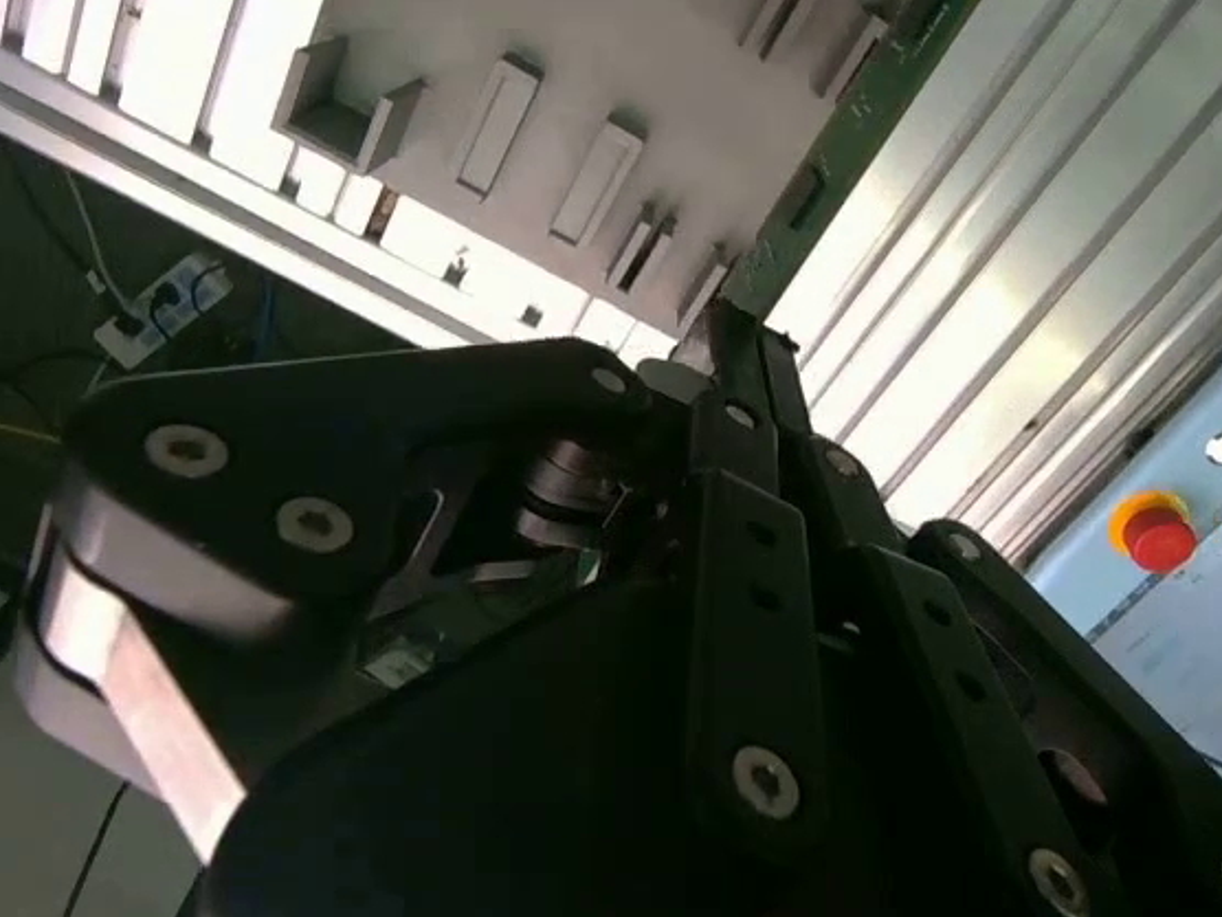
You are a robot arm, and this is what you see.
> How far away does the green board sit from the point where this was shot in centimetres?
17.3
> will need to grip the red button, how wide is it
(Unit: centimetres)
3.0
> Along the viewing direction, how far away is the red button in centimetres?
39.5
